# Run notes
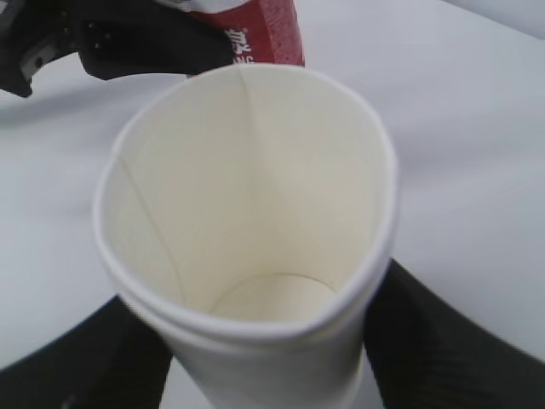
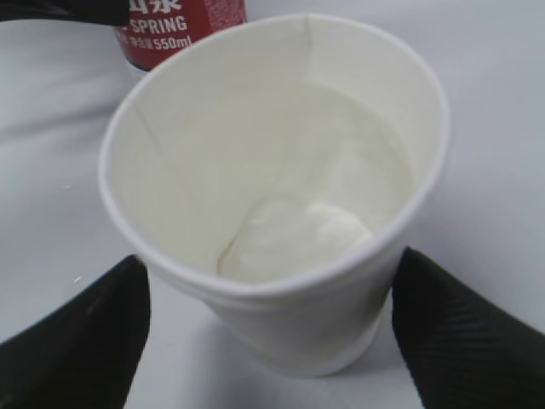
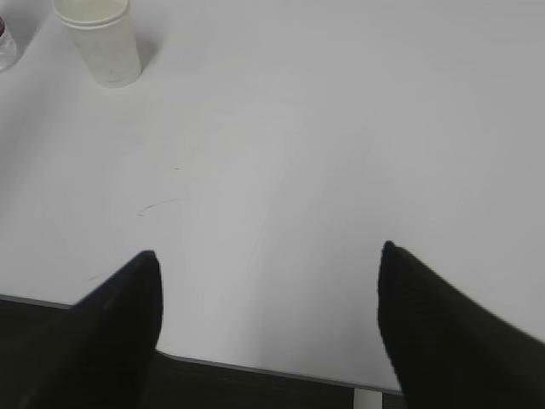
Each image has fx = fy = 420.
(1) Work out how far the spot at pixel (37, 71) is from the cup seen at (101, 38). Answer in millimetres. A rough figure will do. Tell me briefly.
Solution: Somewhere around 130 millimetres.
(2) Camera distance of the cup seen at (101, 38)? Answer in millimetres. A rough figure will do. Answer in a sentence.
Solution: It's roughly 397 millimetres from the lens.
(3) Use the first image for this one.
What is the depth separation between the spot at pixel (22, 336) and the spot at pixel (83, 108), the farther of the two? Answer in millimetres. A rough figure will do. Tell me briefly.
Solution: 216 millimetres behind.
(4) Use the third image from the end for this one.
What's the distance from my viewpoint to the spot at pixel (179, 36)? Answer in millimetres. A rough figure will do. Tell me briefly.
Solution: 175 millimetres from the camera.
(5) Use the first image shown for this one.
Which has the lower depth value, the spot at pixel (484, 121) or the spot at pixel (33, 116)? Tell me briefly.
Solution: The spot at pixel (484, 121), by the look of it.
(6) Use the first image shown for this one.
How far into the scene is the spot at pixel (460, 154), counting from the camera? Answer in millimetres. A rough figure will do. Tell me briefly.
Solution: 282 millimetres.
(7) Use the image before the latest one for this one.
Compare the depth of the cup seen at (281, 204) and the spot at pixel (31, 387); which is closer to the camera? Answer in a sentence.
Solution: The spot at pixel (31, 387) is the nearer one.
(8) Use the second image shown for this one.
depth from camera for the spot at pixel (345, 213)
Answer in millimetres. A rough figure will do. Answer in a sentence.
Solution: It's about 156 millimetres away.
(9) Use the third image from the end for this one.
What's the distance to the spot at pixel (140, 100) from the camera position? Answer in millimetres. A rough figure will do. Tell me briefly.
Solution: Approximately 430 millimetres.
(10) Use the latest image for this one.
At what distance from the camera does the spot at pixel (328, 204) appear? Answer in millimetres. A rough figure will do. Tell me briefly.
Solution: 382 millimetres.
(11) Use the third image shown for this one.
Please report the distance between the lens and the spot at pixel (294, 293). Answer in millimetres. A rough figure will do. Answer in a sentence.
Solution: I'd estimate 336 millimetres.
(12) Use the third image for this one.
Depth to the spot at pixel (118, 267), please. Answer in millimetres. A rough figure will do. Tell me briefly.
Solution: Maybe 347 millimetres.
